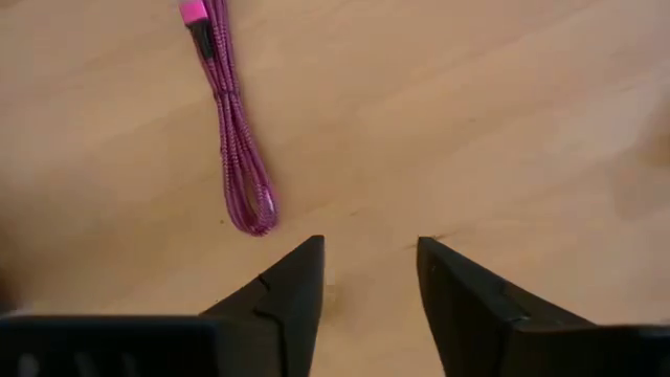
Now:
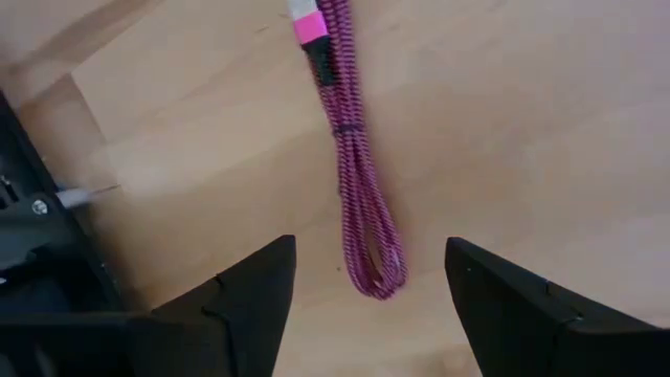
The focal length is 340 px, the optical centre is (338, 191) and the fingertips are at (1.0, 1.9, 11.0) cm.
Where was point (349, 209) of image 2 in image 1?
[228, 162]
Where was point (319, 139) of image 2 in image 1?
[204, 110]
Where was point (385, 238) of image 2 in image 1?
[260, 184]
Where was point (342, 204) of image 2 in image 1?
[223, 160]
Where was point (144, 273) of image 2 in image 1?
[12, 249]
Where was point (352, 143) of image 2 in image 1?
[229, 105]
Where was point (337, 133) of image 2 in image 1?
[217, 98]
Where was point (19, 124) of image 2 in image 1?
out of view
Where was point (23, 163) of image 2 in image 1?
out of view
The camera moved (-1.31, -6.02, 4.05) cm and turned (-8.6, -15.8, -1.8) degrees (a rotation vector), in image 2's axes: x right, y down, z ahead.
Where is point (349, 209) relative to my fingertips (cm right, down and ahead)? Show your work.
In image 1: (228, 162)
Lens distortion: small
With the camera's turn undone = (228, 162) rotated by (8.6, 15.8, 1.8) degrees = (326, 110)
Disparity in y = 110 - 209 = -99 px
Pixels from centre = 110 - 191 = -81 px
Depth = (focal length * move down - pixels from centre * move ahead) / disparity = (340 * (-6.02) - (-81) * 4.05) / (-99) = (-2046.8 - (-328.05)) / (-99) = -1718.75 / (-99) = 17.4 cm
Right of the camera = (x - centre x) * depth / focal length = (349 - 338) * 17.4 / 340 = 0.6 cm
Down from the camera = (y - centre y) * depth / focal length = (209 - 191) * 17.4 / 340 = 0.9 cm
From the fingertips = (right, down, depth) - fingertips = (0.6, 0.9, 17.4) - (1.0, 1.9, 11.0) = (-0.4, -1.0, 6.4) cm
If I closed now, would that point be between the fingertips? no
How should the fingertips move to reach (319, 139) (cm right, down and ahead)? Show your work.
In image 1: (204, 110)
Lens distortion: small
With the camera's turn undone = (204, 110) rotated by (8.6, 15.8, 1.8) degrees = (304, 58)
Disparity in y = 58 - 139 = -81 px
Pixels from centre = 58 - 191 = -133 px
Depth = (focal length * move down - pixels from centre * move ahead) / disparity = (340 * (-6.02) - (-133) * 4.05) / (-81) = (-2046.8 - (-538.65)) / (-81) = -1508.15 / (-81) = 18.6 cm
Right of the camera = (x - centre x) * depth / focal length = (319 - 338) * 18.6 / 340 = -1.0 cm
Down from the camera = (y - centre y) * depth / focal length = (139 - 191) * 18.6 / 340 = -2.8 cm
From the fingertips = (right, down, depth) - fingertips = (-1.0, -2.8, 18.6) - (1.0, 1.9, 11.0) = (-2.0, -4.7, 7.6) cm
If I closed now, would that point be between the fingertips? no
